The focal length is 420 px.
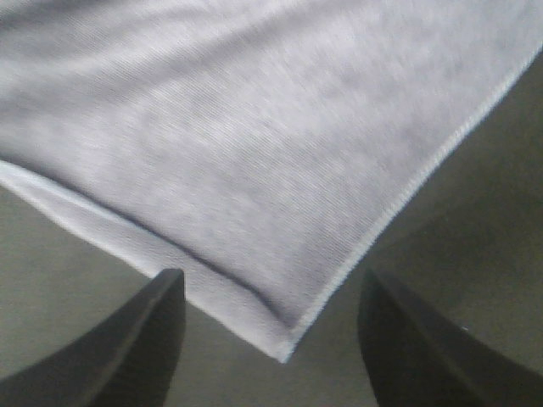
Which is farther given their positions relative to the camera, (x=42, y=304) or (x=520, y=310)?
(x=42, y=304)

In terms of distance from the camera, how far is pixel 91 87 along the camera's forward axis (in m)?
0.246

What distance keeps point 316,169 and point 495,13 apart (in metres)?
0.123

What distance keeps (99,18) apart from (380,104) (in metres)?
0.169

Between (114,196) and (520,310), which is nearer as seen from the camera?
(520,310)

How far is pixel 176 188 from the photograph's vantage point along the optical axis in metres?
0.238

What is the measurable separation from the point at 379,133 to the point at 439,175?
0.124 feet

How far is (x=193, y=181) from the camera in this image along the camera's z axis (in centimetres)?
23.8

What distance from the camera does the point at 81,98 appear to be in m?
0.247

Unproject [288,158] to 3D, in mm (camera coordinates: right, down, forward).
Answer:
(9, -16, 232)

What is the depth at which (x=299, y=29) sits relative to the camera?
236 mm

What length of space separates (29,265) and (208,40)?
0.165 meters

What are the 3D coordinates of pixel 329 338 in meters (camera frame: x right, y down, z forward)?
(0.030, 0.079, 0.224)

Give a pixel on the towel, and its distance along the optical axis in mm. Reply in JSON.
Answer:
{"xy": [255, 153], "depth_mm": 234}

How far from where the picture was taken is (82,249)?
0.798 ft

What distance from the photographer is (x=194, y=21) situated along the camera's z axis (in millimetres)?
243

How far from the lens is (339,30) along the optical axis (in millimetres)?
233
